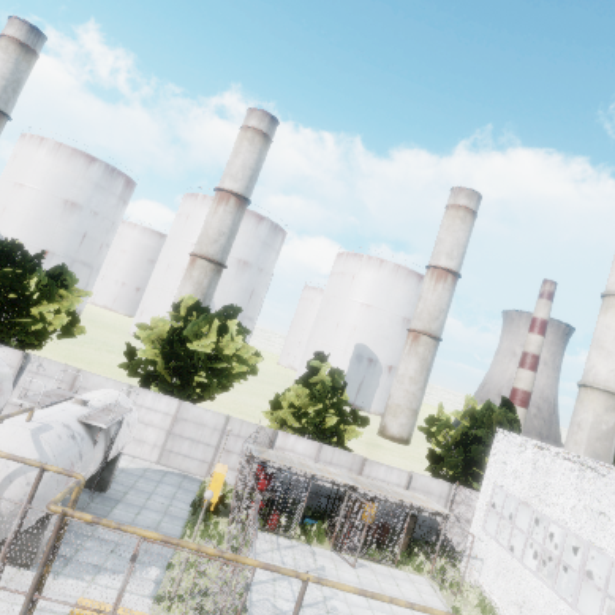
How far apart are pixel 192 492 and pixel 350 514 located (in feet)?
27.2

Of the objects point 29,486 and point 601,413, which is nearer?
point 29,486

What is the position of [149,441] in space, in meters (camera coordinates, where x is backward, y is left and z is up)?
(-30.56, 8.88, -7.62)

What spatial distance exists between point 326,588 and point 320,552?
3628 millimetres

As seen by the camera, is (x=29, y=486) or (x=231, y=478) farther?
(x=231, y=478)

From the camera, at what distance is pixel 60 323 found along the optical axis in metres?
32.3

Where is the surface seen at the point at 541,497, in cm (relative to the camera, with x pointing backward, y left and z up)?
(-2291, -1079, -865)

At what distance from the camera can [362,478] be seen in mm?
29189

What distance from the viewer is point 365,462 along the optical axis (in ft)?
103

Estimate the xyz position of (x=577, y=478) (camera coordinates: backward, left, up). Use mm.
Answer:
(-20875, -11446, -7167)

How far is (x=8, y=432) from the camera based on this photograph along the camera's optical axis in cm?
1552

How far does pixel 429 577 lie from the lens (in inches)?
1019

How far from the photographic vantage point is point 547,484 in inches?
894

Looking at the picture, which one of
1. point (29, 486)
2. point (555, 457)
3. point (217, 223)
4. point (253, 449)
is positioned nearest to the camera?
point (29, 486)

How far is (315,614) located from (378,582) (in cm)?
552

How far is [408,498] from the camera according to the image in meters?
26.7

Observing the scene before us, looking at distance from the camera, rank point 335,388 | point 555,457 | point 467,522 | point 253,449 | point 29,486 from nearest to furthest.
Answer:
point 29,486
point 555,457
point 253,449
point 467,522
point 335,388

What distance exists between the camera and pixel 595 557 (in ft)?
94.0

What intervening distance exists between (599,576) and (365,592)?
21.0m

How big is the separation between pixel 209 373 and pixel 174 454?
5.43 metres

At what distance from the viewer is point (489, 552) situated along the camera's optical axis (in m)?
25.8

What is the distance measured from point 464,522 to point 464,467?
129 inches

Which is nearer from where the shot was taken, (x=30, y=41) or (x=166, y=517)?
(x=166, y=517)
